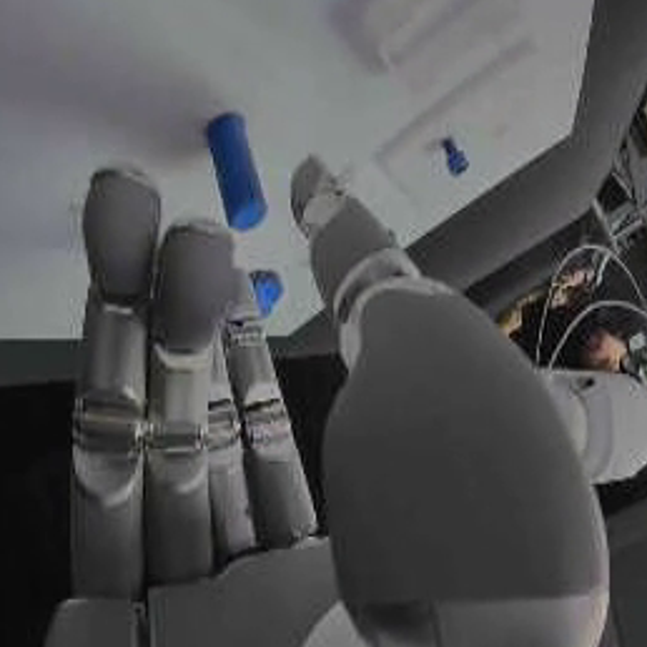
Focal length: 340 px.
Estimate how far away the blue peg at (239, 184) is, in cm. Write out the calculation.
Physical size ~ 4.6 cm
Edge pixels: (221, 114), (251, 230)
Size in the image = sqrt((251 - 221)**2 + (230 - 114)**2) = 120 px
Distance = focal length * physical size / size in the image = 340 * 4.6 / 120 = 13.0 cm
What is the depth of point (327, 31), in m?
0.118
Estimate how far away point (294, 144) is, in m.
0.169
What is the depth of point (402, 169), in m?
0.221
